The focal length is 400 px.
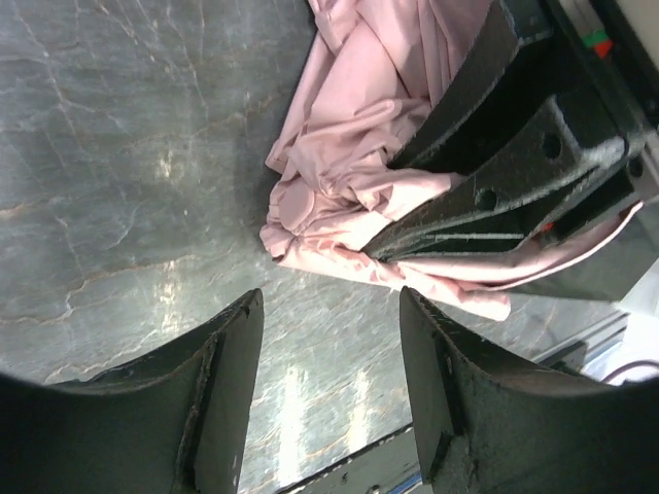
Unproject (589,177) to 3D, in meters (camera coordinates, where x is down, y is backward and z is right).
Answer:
(-0.021, -0.116, 0.074)

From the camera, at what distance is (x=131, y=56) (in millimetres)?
139

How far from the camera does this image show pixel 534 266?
0.19m

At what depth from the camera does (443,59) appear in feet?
0.56

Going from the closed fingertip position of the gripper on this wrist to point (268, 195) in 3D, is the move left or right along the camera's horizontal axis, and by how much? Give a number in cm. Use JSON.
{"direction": "left", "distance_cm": 2.9}

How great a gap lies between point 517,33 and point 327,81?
7.6 cm

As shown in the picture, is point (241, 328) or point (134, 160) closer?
point (241, 328)

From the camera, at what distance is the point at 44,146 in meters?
0.13

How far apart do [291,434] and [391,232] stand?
14.7 centimetres

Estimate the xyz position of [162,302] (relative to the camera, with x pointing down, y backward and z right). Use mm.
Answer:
(23, -170, -74)

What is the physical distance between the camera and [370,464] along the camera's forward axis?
0.30 meters

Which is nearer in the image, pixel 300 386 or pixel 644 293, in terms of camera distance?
pixel 300 386

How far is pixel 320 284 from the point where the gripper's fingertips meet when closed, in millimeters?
75

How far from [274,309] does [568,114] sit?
0.15 m

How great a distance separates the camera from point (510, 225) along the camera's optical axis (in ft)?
0.57

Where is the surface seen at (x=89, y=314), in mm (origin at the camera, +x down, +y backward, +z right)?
(25, -154, -95)

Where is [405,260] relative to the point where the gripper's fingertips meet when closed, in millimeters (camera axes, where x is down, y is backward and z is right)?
(-13, -49, 36)

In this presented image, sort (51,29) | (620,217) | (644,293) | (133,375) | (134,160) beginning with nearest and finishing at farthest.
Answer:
(133,375) < (51,29) < (134,160) < (620,217) < (644,293)

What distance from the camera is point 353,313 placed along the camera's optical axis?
24.7cm

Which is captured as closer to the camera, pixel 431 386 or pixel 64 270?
pixel 431 386

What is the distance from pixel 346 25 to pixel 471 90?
68mm

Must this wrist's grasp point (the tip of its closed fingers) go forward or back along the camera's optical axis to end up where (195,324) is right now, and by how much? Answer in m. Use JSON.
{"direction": "forward", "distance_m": 0.034}

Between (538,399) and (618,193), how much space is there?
11.3 centimetres

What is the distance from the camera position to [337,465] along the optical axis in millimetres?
280

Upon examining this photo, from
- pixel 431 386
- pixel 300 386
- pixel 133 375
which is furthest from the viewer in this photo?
pixel 300 386

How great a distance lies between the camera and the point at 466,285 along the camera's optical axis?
8.16 inches

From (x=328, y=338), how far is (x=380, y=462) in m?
0.14
